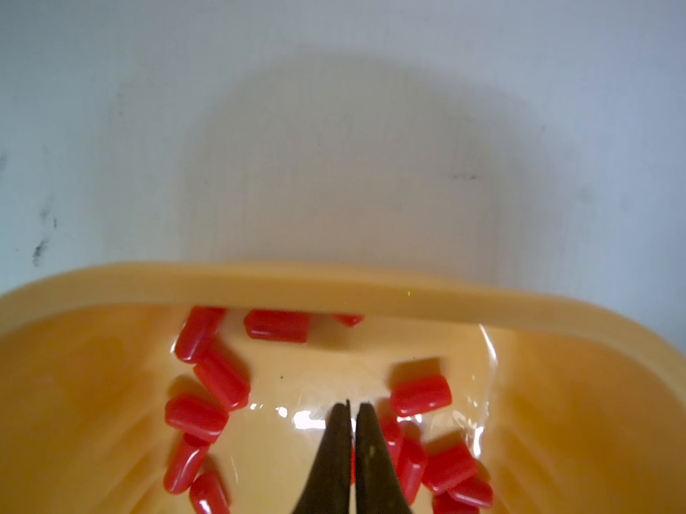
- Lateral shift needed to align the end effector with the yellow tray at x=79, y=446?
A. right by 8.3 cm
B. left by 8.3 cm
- B. left by 8.3 cm
